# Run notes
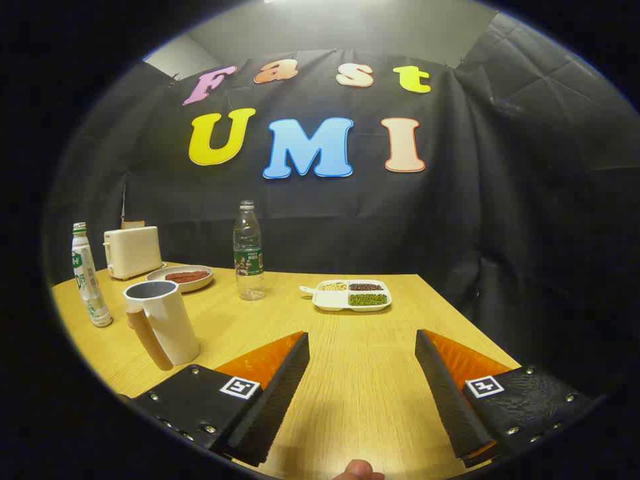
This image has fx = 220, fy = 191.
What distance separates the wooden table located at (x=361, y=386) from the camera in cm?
I'd estimate 17.5 cm.
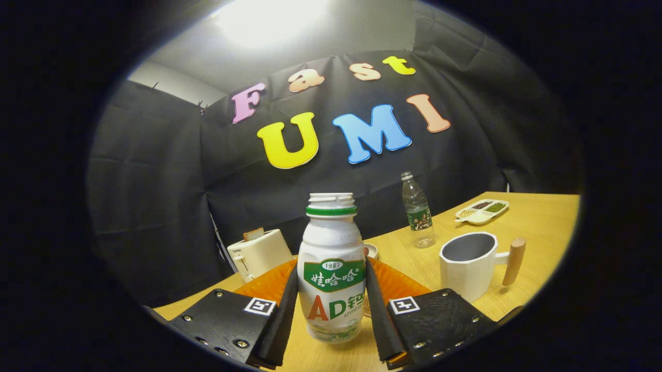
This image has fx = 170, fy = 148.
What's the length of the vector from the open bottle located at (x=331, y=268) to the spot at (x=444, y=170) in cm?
About 86.6 cm, straight-line.
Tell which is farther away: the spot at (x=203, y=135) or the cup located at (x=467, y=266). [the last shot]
The spot at (x=203, y=135) is the farther one.
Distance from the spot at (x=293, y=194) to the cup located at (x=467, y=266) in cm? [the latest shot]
76.9 cm
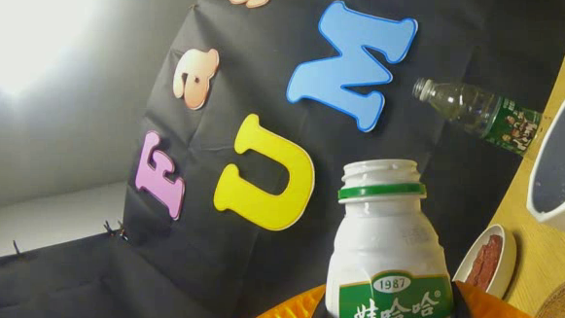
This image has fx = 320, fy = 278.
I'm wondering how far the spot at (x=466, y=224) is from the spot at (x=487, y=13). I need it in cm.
It comes to 62.1 cm.
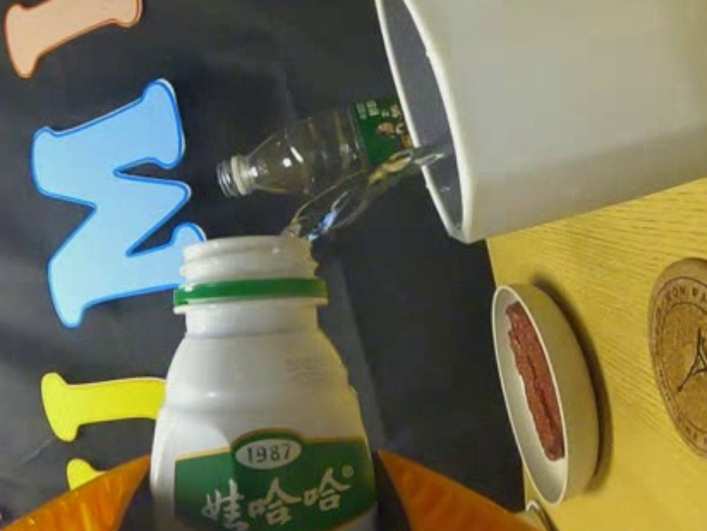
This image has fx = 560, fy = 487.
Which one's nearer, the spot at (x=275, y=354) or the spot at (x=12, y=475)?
The spot at (x=275, y=354), it seems.
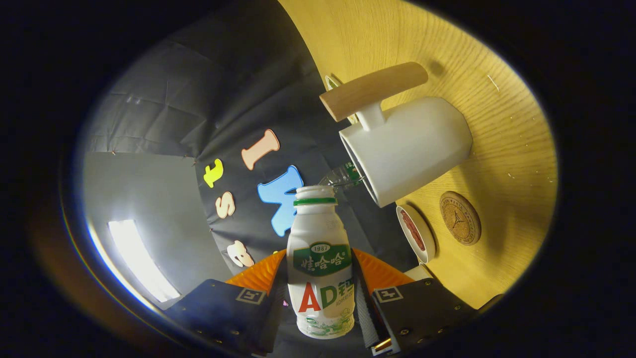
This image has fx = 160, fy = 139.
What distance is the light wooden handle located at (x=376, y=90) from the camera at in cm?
About 9.6 cm from the camera.
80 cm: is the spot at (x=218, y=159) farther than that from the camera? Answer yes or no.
yes
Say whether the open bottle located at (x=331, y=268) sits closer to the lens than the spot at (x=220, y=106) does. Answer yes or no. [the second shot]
yes
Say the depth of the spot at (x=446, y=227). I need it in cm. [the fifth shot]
About 21.5 cm.
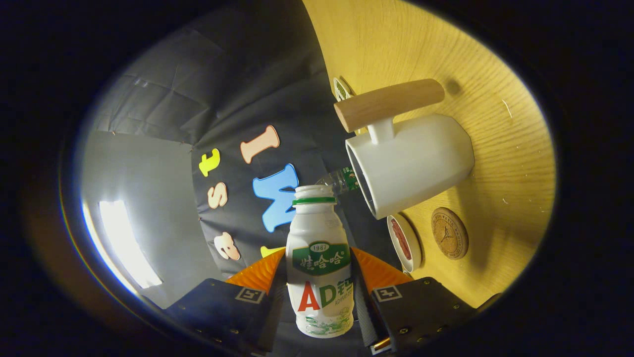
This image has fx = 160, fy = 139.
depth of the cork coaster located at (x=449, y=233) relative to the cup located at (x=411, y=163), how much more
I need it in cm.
The cork coaster located at (x=449, y=233) sits 4.9 cm further back.
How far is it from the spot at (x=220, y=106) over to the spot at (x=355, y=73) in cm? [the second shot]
Around 96.2 cm.
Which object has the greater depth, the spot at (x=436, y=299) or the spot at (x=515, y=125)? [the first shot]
That would be the spot at (x=515, y=125).
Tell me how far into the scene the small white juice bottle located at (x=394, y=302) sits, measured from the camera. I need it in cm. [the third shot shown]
About 9.6 cm.
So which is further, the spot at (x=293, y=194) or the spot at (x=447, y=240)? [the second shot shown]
It would be the spot at (x=293, y=194).
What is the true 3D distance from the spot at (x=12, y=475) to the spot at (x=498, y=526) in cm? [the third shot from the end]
Roughly 106.6 cm.
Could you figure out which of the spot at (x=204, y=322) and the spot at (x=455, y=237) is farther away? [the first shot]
The spot at (x=455, y=237) is deeper.
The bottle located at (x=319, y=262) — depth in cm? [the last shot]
About 10.1 cm.
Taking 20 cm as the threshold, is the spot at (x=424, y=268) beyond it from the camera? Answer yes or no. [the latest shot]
yes
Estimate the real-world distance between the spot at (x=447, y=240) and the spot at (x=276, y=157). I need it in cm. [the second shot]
That's roughly 83.4 cm.
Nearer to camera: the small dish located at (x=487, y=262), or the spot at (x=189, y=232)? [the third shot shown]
The small dish located at (x=487, y=262) is nearer the lens.
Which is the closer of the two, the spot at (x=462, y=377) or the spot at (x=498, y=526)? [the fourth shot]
The spot at (x=498, y=526), I think.
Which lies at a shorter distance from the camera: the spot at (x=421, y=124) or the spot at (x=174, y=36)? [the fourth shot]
The closer one is the spot at (x=421, y=124).
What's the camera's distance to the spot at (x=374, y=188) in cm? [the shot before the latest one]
Roughly 12.6 cm from the viewpoint.
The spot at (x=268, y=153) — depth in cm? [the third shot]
It's roughly 91.6 cm from the lens.
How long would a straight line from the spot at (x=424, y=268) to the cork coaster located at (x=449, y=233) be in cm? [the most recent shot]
approx 22.9 cm
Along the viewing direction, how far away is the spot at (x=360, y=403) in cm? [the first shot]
Depth: 14.8 cm.
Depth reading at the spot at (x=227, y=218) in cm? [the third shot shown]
99.5 cm.
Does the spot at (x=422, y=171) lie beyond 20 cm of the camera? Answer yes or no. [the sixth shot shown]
no
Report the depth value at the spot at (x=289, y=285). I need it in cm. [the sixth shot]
The camera is 10.4 cm from the spot at (x=289, y=285).
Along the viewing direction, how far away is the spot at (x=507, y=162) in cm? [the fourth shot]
Around 12.3 cm.
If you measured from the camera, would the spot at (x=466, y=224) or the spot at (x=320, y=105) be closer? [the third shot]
The spot at (x=466, y=224).
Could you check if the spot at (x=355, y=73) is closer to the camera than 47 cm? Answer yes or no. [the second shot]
no
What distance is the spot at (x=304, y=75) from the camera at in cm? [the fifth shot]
Roughly 78.4 cm.
